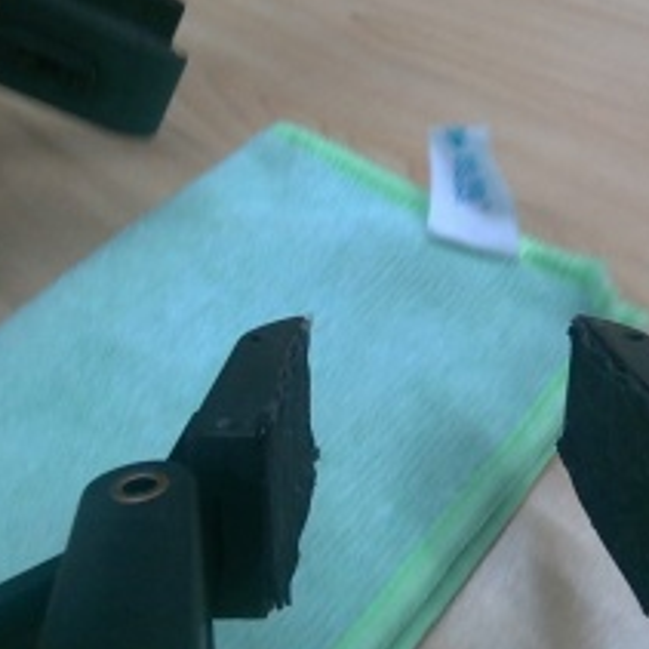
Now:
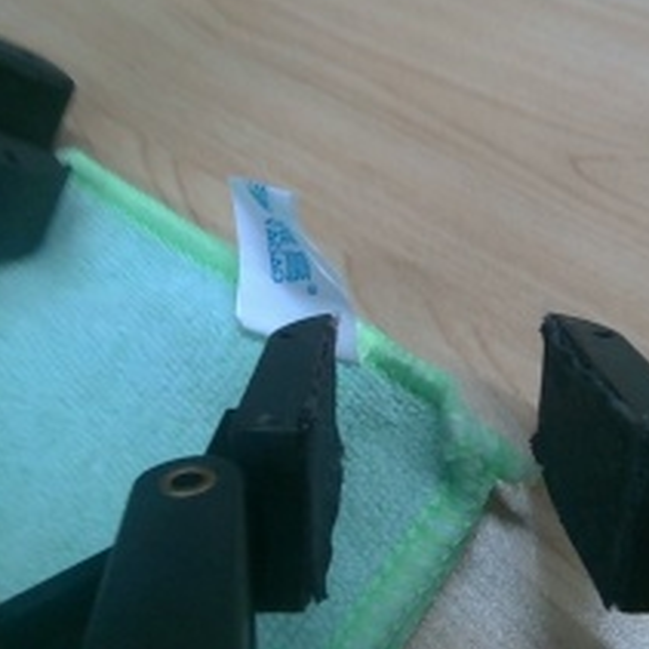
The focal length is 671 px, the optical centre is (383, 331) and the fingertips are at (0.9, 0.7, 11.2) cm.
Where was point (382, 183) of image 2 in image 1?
[514, 153]
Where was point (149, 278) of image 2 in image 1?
[351, 207]
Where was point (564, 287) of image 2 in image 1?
out of view
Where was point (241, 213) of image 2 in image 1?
[435, 153]
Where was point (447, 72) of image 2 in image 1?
[558, 77]
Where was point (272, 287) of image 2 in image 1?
[455, 205]
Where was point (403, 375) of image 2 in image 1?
[555, 264]
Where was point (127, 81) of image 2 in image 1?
[303, 82]
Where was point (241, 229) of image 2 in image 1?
[434, 164]
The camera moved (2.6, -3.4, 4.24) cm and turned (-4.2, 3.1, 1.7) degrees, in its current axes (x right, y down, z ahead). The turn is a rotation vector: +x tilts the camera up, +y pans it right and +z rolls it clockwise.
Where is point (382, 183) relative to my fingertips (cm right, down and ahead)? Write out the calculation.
Match in image 1: (514, 153)
Lens distortion: small
Without the rotation = (514, 153) rotated by (4.2, -3.1, -1.7) degrees = (473, 98)
Disparity in x = 473 - 382 = 91 px
Pixels from centre = 473 - 383 = 90 px
Depth = (focal length * move right - pixels from centre * move ahead) / disparity = (671 * 2.6 - 90 * 4.24) / 91 = (1744.6 - 381.6) / 91 = 1363 / 91 = 15.0 cm
Right of the camera = (x - centre x) * depth / focal length = (382 - 383) * 15.0 / 671 = 0.0 cm
Down from the camera = (y - centre y) * depth / focal length = (183 - 331) * 15.0 / 671 = -3.3 cm
Offset = (right, down, depth) - fingertips = (0.0, -3.3, 15.0) - (0.9, 0.7, 11.2) = (-0.9, -4.0, 3.8) cm
Would the fingertips close on that exact spot? no
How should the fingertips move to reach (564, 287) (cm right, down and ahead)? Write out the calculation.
Match in image 1: out of view, so can't triangulate
Depth: about 13.3 cm
Right of the camera = (x - centre x) * depth / focal length = (564 - 383) * 13.3 / 671 = 3.6 cm
Down from the camera = (y - centre y) * depth / focal length = (287 - 331) * 13.3 / 671 = -0.9 cm
Offset = (right, down, depth) - fingertips = (3.6, -0.9, 13.3) - (0.9, 0.7, 11.2) = (2.7, -1.6, 2.1) cm
Would the fingertips close on that exact spot? no
